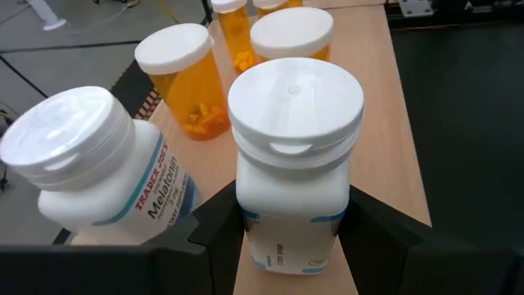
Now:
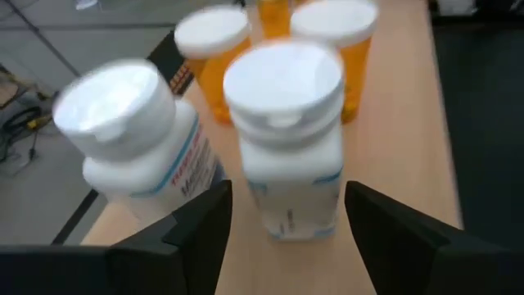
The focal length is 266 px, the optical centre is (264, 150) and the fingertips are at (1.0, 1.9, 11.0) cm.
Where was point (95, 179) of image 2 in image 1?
[52, 211]
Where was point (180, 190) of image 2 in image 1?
[147, 214]
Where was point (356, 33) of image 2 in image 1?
[315, 40]
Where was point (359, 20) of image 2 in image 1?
[318, 27]
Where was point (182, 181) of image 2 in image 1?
[148, 204]
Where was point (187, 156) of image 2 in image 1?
[151, 178]
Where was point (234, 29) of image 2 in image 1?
[196, 44]
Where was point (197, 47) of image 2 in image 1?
[159, 64]
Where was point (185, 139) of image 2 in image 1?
[148, 161]
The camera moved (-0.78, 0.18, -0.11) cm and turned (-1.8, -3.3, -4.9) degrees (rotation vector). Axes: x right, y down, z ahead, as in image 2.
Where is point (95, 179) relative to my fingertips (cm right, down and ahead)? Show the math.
Same point in image 1: (52, 211)
Lens distortion: small
Without the rotation = (52, 211) rotated by (1.8, 3.3, 4.9) degrees = (73, 183)
Disparity in x = 73 - 95 = -22 px
Pixels from centre = 73 - 264 = -191 px
Depth = (focal length * move right - pixels from centre * move ahead) / disparity = (266 * (-0.78) - (-191) * (-0.11)) / (-22) = (-207.48 - 21.01) / (-22) = -228.49 / (-22) = 10.4 cm
Right of the camera = (x - centre x) * depth / focal length = (95 - 264) * 10.4 / 266 = -6.6 cm
Down from the camera = (y - centre y) * depth / focal length = (179 - 150) * 10.4 / 266 = 1.1 cm
Offset = (right, down, depth) - fingertips = (-6.6, 1.1, 10.4) - (1.0, 1.9, 11.0) = (-7.6, -0.8, -0.6) cm
If I closed now, would that point be between the fingertips? no
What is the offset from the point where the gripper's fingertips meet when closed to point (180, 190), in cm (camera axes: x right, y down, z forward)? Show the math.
Same point in image 1: (147, 214)
Lens distortion: small
Without the rotation = (147, 214) rotated by (1.8, 3.3, 4.9) degrees = (161, 195)
Disparity in x = 161 - 180 = -19 px
Pixels from centre = 161 - 264 = -103 px
Depth = (focal length * move right - pixels from centre * move ahead) / disparity = (266 * (-0.78) - (-103) * (-0.11)) / (-19) = (-207.48 - 11.33) / (-19) = -218.81 / (-19) = 11.5 cm
Right of the camera = (x - centre x) * depth / focal length = (180 - 264) * 11.5 / 266 = -3.6 cm
Down from the camera = (y - centre y) * depth / focal length = (190 - 150) * 11.5 / 266 = 1.7 cm
Offset = (right, down, depth) - fingertips = (-3.6, 1.7, 11.5) - (1.0, 1.9, 11.0) = (-4.6, -0.2, 0.5) cm
If I closed now, would that point be between the fingertips? maybe
